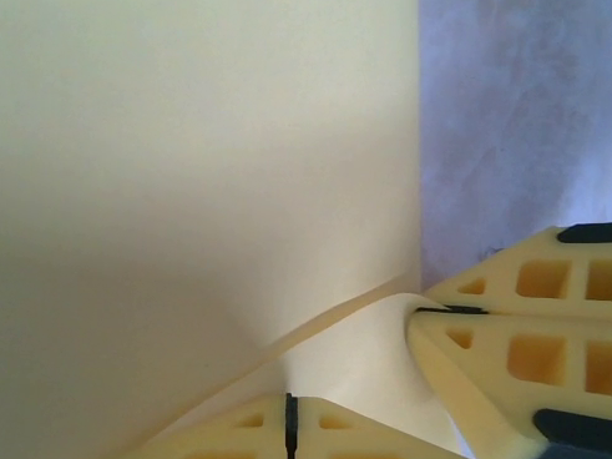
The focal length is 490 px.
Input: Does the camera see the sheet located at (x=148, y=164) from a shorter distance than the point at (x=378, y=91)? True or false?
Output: True
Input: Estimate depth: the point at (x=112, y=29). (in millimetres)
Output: Depth: 65 millimetres.
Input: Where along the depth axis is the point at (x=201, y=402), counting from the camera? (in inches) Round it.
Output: Somewhere near 3 inches.
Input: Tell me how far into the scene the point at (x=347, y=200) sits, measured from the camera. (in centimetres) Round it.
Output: 10 centimetres or so.
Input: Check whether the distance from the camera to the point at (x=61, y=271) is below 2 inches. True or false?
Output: False
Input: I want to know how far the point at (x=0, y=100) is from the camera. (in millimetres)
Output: Depth: 57 millimetres.
